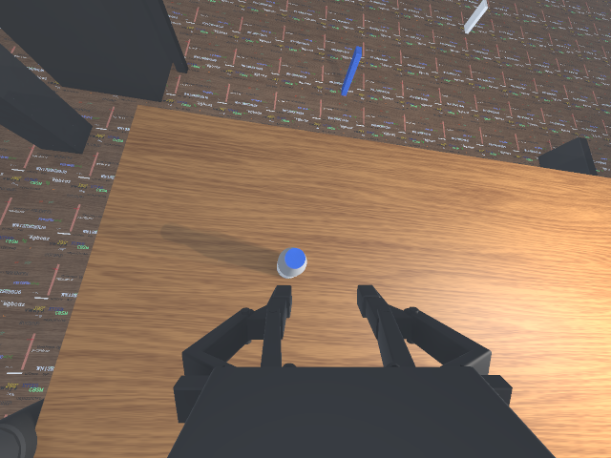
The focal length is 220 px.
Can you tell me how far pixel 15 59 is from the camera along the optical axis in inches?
37.92

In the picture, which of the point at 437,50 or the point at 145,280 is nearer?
the point at 145,280

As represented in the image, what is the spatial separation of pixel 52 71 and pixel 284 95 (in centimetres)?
137.4

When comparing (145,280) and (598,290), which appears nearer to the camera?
(145,280)

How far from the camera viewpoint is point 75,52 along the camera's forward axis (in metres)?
1.189

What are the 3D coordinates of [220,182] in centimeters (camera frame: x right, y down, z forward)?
(-18.8, -10.2, 49.3)

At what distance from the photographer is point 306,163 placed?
0.535 metres

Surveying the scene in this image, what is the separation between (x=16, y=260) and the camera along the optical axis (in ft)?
3.770

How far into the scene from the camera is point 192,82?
1558 millimetres

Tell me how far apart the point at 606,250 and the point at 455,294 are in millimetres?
487

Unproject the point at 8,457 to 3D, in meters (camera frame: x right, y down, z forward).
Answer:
(-0.417, 0.321, 0.313)

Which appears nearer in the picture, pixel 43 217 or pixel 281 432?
pixel 281 432

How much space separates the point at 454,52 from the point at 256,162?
2.567 metres

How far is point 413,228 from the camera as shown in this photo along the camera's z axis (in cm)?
53.4

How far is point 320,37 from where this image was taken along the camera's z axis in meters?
1.837

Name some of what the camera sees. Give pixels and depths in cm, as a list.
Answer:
- bottle [292, 261]: 32.3 cm

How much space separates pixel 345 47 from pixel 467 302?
214.8 centimetres

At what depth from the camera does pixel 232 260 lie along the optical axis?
0.456 metres
